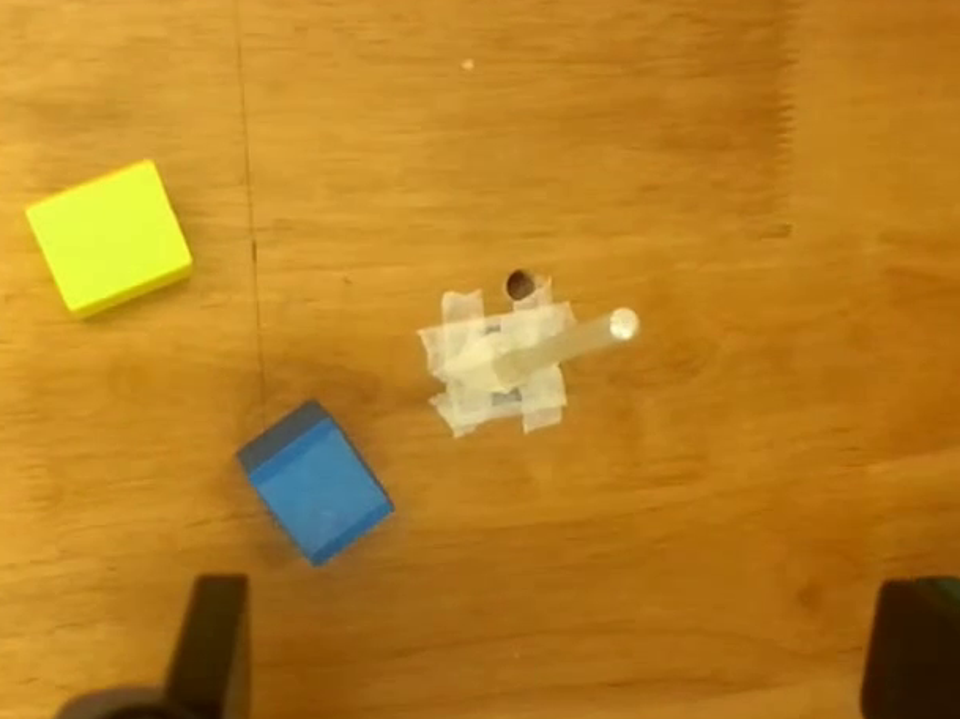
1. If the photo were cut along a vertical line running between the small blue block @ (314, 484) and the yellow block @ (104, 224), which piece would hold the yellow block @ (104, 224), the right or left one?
left
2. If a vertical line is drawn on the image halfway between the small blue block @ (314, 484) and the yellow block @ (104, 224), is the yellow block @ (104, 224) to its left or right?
left
